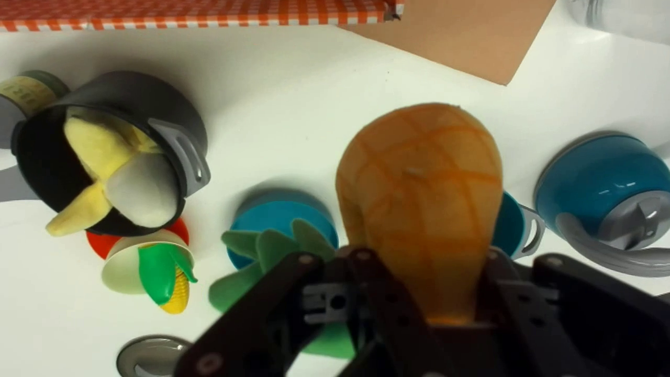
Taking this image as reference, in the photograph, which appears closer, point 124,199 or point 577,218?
point 124,199

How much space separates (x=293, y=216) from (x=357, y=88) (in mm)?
146

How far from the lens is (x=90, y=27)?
7.81 inches

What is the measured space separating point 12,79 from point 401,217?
0.33 metres

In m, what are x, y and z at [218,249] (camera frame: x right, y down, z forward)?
(-0.130, 0.066, 0.421)

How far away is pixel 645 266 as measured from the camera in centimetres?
31.9

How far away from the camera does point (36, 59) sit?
30.9 centimetres

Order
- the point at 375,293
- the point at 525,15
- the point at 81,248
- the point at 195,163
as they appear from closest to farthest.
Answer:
the point at 375,293
the point at 195,163
the point at 525,15
the point at 81,248

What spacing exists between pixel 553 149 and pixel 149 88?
1.246 feet

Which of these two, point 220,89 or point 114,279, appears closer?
point 220,89

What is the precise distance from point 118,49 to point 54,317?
0.34m

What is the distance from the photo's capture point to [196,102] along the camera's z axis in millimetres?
338

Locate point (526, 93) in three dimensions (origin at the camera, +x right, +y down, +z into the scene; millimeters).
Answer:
(178, -90, 362)

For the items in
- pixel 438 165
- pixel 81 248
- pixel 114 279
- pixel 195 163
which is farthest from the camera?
pixel 81 248

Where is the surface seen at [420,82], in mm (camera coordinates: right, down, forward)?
(76, -97, 347)

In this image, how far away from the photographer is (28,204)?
37.3 cm

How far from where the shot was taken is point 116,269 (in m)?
0.36

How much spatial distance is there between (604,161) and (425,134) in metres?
0.33

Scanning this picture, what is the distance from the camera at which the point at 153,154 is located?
0.970ft

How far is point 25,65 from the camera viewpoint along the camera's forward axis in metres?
0.31

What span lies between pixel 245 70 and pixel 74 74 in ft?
0.46

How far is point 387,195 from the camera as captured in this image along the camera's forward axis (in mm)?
127

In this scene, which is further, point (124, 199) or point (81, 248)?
point (81, 248)
